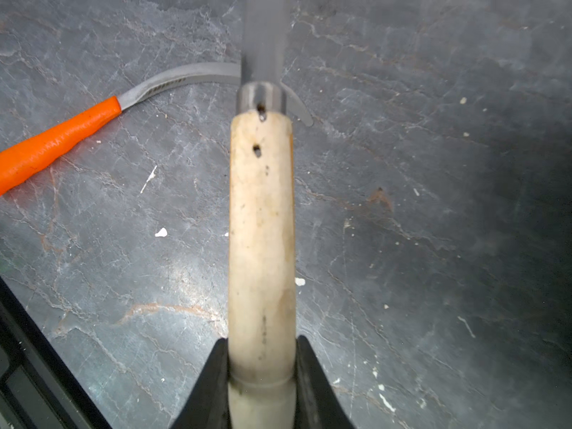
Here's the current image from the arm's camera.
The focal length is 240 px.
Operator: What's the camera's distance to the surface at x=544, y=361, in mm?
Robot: 175 millimetres
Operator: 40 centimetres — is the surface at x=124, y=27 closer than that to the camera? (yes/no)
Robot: yes
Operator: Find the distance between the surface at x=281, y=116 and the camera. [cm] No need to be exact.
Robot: 7 centimetres
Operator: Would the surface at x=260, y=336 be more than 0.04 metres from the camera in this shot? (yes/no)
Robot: yes
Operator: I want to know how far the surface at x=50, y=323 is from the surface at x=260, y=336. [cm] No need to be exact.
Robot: 24 centimetres
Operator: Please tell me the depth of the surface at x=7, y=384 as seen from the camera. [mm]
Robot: 185 millimetres
